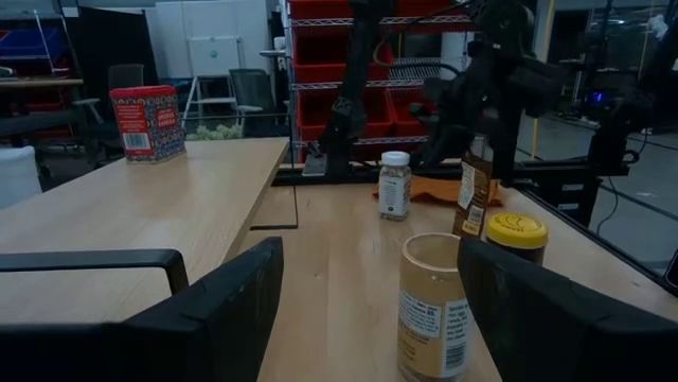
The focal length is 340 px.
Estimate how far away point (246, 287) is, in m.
0.074
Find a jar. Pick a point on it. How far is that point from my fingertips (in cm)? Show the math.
Where the fingertips would meet: at (373, 254), depth ≈ 11.0 cm
Jar: at (396, 173), depth ≈ 54.9 cm
Forward = object depth - fingertip depth = 54.9 - 11.0 = 43.9 cm
Right of the fingertips ≈ 7.8 cm
Down from the fingertips ≈ -5.2 cm
Straight-line distance = √(forward² + right² + down²) = √(43.9² + 7.8² + (-5.2)²) = 44.9 cm
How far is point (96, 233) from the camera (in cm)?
22.0
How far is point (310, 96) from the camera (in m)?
1.986
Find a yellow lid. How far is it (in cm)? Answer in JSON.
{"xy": [516, 231], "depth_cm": 29.1}
